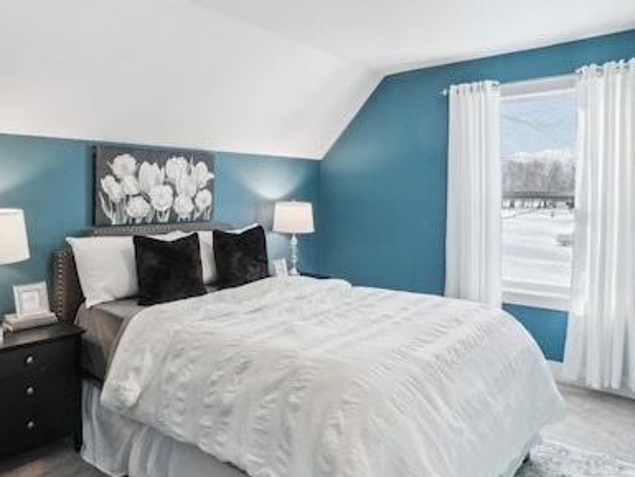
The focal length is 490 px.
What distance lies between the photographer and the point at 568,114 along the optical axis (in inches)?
160

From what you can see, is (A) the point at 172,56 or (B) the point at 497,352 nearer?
(B) the point at 497,352

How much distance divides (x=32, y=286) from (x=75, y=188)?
70 centimetres

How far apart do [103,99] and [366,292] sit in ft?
6.71

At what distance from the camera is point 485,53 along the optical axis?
4074mm

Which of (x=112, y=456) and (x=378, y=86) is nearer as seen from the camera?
(x=112, y=456)

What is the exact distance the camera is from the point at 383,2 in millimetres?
2869

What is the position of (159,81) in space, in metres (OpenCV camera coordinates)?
(-1.05, -1.04, 3.05)

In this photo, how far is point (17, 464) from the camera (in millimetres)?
2384

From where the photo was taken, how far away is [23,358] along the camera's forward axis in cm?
225

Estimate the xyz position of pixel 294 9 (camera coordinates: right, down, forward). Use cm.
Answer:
(-15, -139, 288)

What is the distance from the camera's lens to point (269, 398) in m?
1.82

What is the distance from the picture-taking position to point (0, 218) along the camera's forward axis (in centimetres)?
217

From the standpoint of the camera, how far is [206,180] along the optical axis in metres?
3.87

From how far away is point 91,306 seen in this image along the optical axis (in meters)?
2.69

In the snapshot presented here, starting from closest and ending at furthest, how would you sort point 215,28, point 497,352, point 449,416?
1. point 449,416
2. point 497,352
3. point 215,28

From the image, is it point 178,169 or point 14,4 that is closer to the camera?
point 14,4

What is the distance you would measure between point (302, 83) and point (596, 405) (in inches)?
121

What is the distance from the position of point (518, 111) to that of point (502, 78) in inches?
11.9

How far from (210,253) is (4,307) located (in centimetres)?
136

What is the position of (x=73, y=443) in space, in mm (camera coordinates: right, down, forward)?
(-1357, 1134, 2607)

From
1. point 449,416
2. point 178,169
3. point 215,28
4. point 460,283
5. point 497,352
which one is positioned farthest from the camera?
point 460,283

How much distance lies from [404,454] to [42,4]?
2.51 meters
